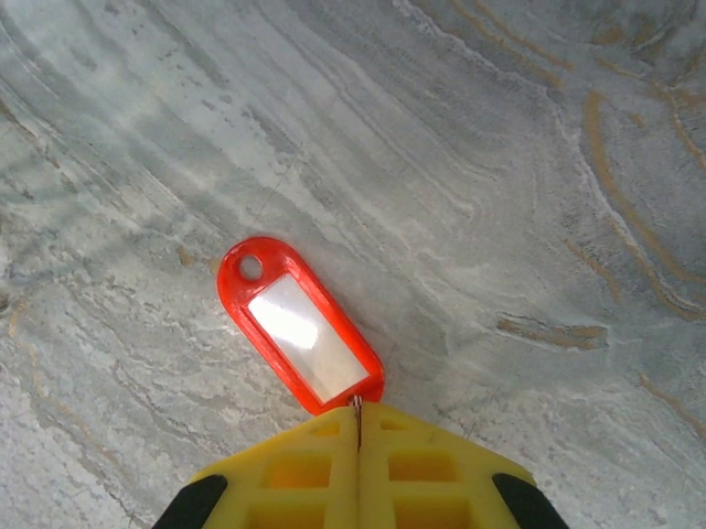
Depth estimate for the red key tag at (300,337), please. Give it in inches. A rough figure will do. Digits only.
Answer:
4
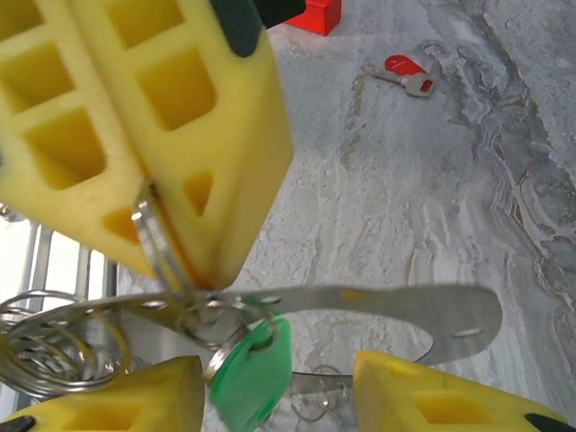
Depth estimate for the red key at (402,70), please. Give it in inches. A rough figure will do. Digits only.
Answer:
13
